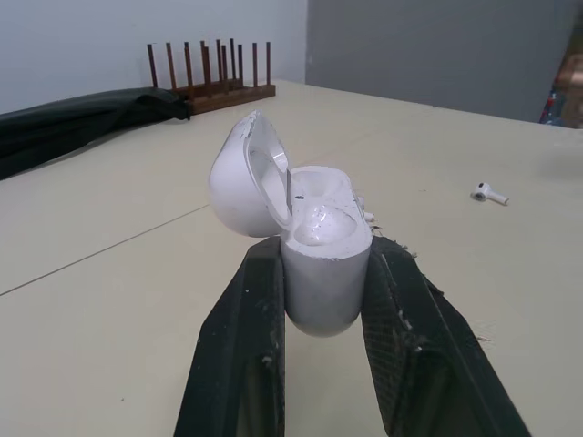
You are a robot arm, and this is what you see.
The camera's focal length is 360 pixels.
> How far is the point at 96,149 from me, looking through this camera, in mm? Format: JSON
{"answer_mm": 447}
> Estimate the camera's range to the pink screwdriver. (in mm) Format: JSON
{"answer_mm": null}
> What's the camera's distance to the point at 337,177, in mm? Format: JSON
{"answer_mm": 105}
